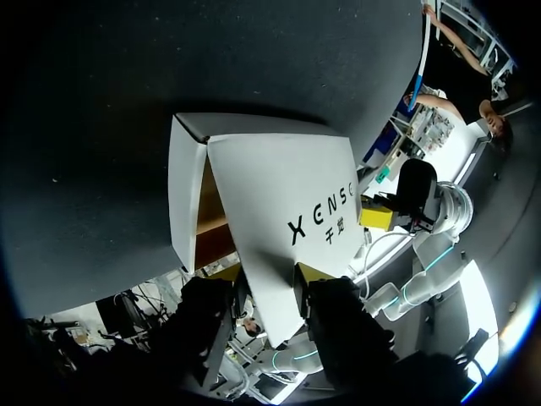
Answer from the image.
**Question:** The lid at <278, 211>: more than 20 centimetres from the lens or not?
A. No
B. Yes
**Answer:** A

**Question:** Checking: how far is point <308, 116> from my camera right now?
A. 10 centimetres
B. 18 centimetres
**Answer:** B

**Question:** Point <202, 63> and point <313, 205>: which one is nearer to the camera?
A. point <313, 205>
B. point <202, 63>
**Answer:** B

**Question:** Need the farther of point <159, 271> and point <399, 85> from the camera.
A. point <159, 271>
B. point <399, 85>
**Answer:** B

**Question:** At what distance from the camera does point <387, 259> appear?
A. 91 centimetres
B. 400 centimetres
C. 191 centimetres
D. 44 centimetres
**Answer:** B

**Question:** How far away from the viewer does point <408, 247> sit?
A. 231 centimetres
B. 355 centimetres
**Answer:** B

